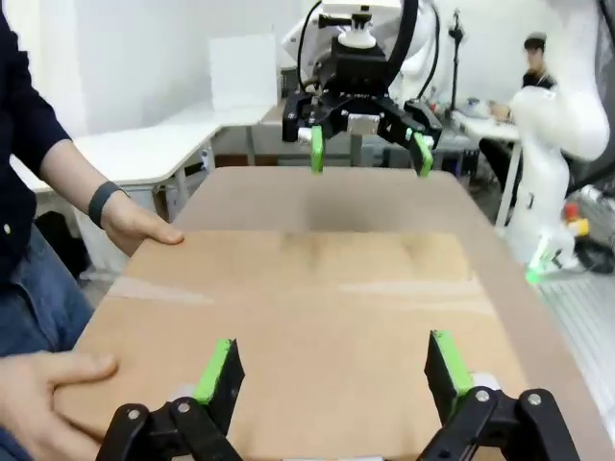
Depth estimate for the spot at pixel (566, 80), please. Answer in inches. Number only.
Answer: 18.0
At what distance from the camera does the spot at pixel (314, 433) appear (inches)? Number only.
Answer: 7.3
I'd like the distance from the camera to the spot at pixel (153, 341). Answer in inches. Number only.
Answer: 9.6
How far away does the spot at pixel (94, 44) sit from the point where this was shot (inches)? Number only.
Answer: 53.2
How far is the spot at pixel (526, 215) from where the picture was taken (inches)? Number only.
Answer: 25.1
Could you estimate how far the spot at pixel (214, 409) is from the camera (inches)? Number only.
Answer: 4.1
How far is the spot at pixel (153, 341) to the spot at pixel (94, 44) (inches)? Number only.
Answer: 71.2
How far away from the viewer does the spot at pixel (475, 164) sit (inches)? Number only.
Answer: 64.1
